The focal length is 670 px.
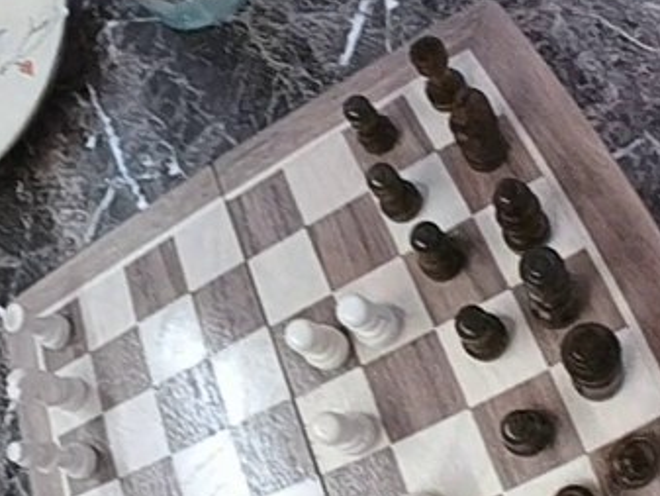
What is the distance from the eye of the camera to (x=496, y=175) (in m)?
0.241

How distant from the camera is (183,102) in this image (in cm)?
35.5

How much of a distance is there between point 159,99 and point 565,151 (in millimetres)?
228

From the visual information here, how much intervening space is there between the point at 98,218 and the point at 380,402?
201mm

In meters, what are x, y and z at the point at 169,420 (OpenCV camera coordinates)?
(-0.065, 0.070, 0.262)

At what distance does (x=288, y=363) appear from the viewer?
0.250m

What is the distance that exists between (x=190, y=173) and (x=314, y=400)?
148mm

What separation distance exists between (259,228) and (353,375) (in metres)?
0.075

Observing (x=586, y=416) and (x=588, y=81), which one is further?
(x=588, y=81)

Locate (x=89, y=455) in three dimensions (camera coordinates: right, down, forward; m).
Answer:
(-0.103, 0.090, 0.268)

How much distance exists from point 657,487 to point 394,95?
0.578ft

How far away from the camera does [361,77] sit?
0.913 feet

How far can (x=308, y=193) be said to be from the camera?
0.271 meters

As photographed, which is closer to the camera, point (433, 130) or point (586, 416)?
point (586, 416)

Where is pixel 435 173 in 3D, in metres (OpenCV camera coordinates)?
(0.040, -0.028, 0.251)

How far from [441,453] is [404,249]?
75 millimetres

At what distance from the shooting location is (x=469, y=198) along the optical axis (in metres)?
0.242

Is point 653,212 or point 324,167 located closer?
point 653,212

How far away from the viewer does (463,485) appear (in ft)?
0.687

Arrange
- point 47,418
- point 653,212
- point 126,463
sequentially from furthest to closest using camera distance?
point 47,418
point 126,463
point 653,212

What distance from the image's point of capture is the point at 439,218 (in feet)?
0.800

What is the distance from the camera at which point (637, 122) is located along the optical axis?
253 mm

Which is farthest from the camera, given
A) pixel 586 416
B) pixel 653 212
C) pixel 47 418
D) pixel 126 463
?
pixel 47 418
